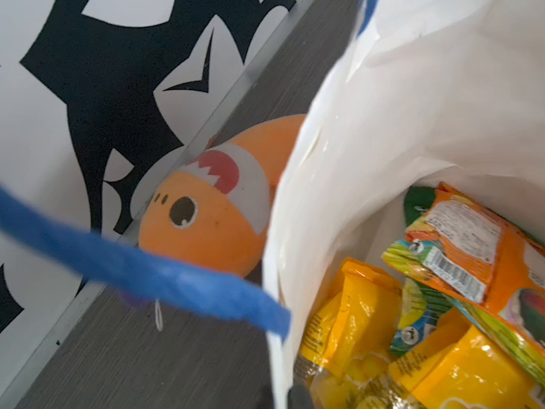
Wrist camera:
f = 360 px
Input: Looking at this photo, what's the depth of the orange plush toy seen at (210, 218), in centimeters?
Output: 27.0
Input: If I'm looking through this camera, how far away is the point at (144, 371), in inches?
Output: 13.4
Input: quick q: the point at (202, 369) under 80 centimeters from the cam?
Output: yep
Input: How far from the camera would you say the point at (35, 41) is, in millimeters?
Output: 257
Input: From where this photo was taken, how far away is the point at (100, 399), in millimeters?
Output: 338
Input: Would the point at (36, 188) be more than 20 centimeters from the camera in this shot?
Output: yep
